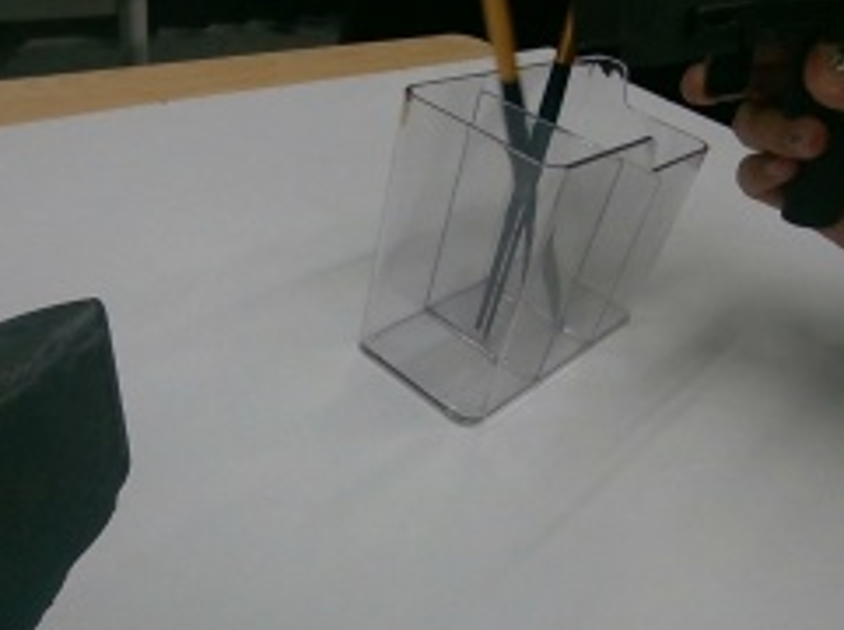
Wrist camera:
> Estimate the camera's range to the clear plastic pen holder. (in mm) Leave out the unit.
232
